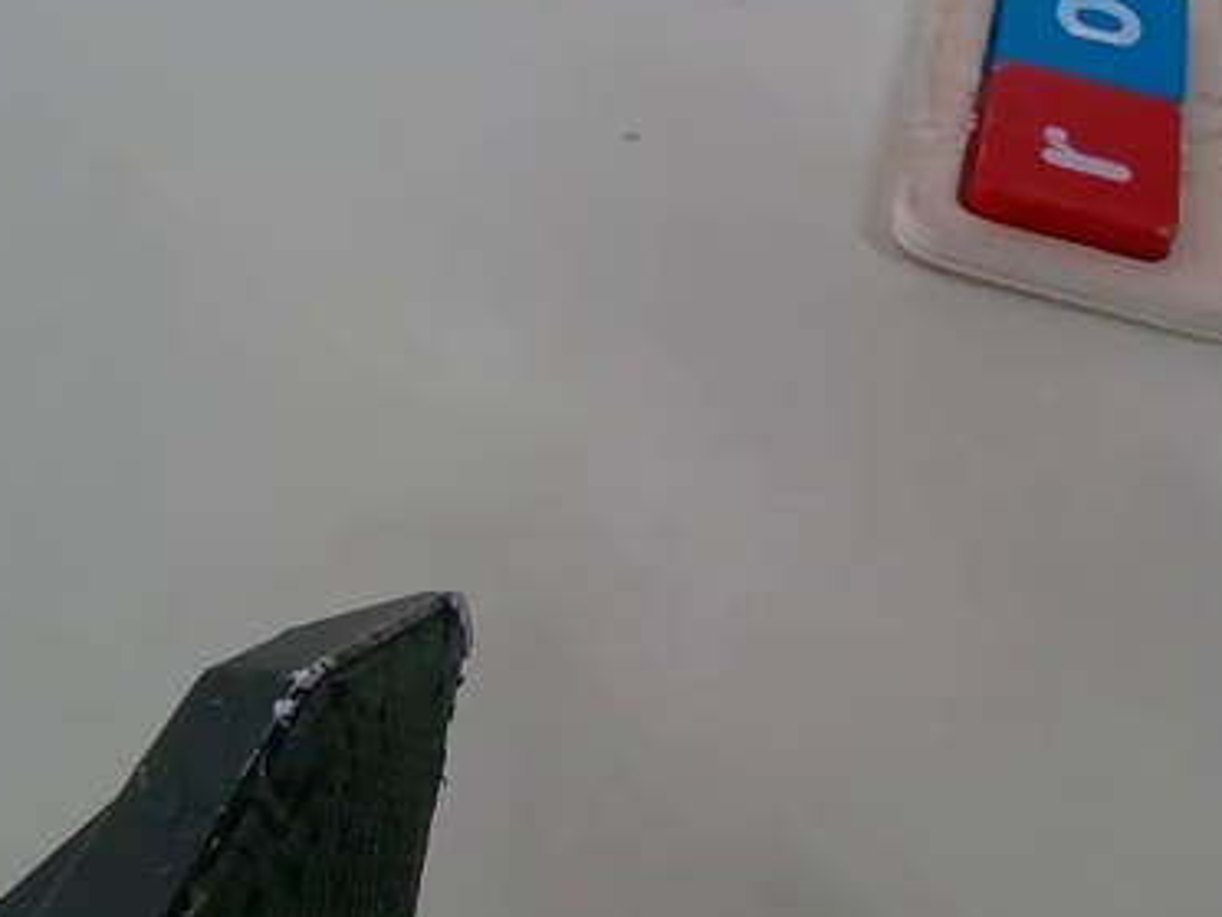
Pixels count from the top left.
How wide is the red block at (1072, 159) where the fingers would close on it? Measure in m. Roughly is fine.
0.03 m
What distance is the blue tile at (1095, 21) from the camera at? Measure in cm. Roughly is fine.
21 cm
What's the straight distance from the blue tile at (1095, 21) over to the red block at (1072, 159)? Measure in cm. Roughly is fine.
3 cm
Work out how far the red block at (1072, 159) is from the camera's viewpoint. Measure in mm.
191 mm
